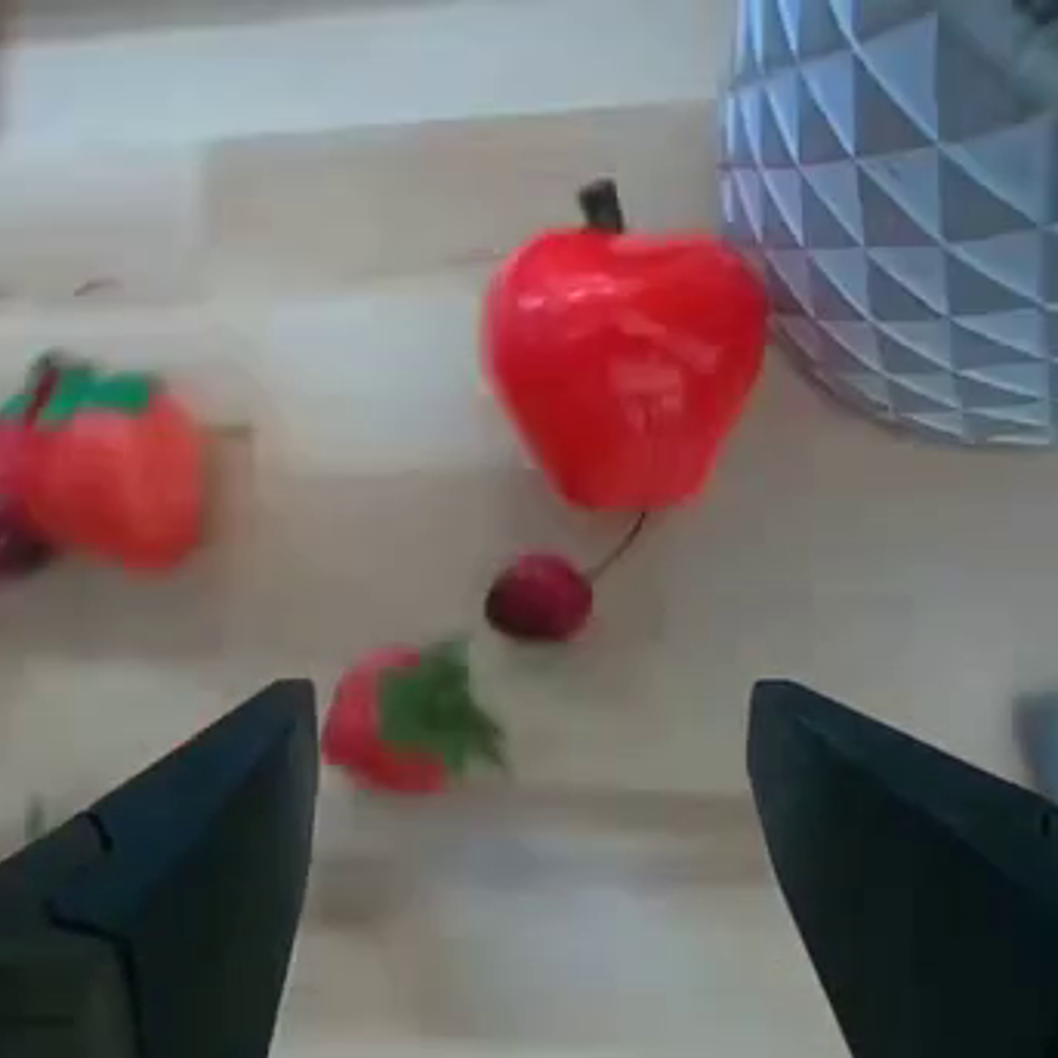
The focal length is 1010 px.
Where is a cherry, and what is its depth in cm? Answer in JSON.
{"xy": [535, 596], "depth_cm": 22.3}
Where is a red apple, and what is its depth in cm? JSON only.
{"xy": [624, 353], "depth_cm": 18.8}
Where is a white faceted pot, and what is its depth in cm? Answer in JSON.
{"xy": [1056, 214], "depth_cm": 12.2}
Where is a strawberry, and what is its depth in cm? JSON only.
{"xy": [402, 717], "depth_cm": 21.1}
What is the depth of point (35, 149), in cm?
26.3
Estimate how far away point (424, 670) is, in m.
0.216
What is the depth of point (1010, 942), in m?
0.066
